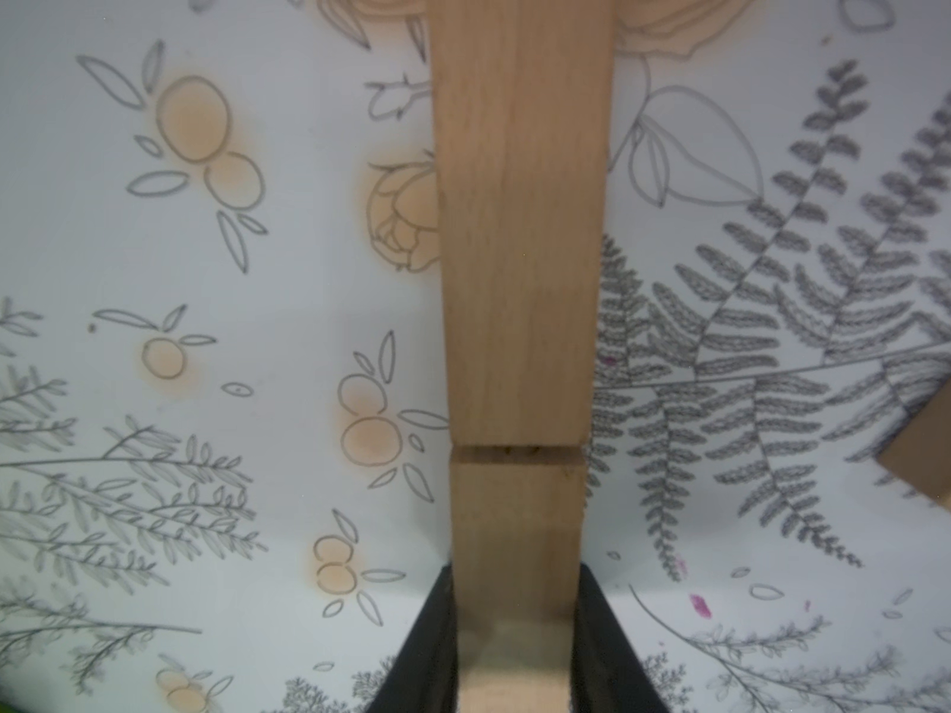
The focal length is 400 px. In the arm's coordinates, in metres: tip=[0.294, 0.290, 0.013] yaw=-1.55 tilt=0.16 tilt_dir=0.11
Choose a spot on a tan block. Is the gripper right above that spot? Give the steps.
Tan block: at (516, 512)
Going straight down, the gripper lands at: (511, 586)
Offset right in the picture: about 0.001 m
Offset up in the picture: about 0.029 m
Picture right, in the arm's axes = (cos(yaw), sin(yaw)) = (cos(-1.55), sin(-1.55)) = (0.021, -1.000)
Picture up, in the arm's axes = (-sin(yaw), cos(yaw)) = (1.000, 0.021)
Move = offset right * picture right + offset up * picture up = 0.001 * (0.021, -1.000) + 0.029 * (1.000, 0.021) = (0.029, 0.000) m
Target = tip + move = (0.294, 0.290) + (0.029, 0.000) = (0.323, 0.290) m
Distance to move = sqrt(0.029^2 + 0.000^2) = 0.029 m
Lined up (within 0.02 m)? 0.029 >= 0.02, so no
